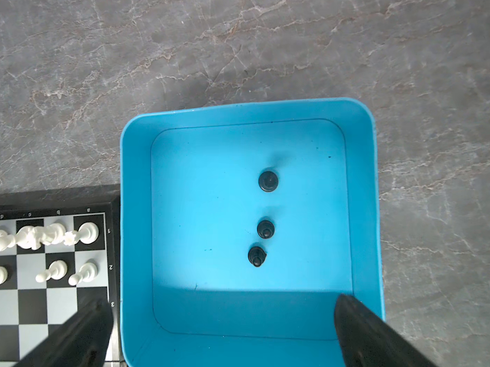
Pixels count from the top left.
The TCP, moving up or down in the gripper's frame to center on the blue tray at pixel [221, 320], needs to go 0.12m down.
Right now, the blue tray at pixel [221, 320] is 0.14m from the gripper tips.
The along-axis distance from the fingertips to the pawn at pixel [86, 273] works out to 0.09m.
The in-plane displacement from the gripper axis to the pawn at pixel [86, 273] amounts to 0.12m to the left and 0.08m down.
